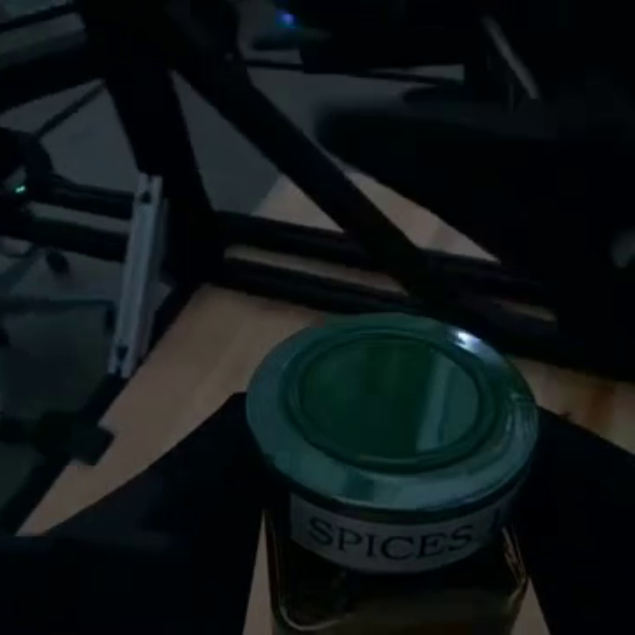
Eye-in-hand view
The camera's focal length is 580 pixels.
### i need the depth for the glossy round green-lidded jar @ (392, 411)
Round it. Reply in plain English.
The glossy round green-lidded jar @ (392, 411) appears at a camera distance of 0.09m.

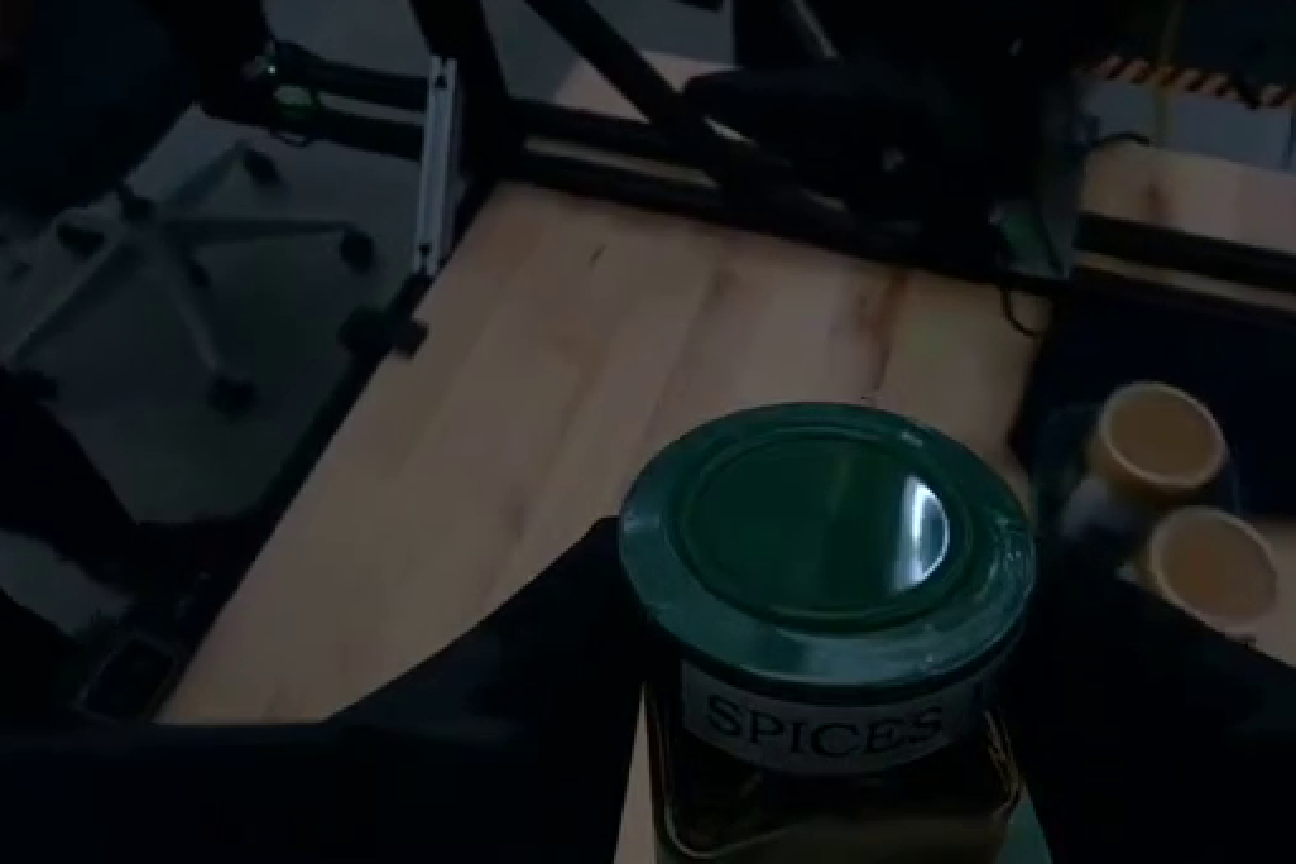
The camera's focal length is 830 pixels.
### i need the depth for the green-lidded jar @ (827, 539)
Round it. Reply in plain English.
The green-lidded jar @ (827, 539) appears at a camera distance of 0.09m.

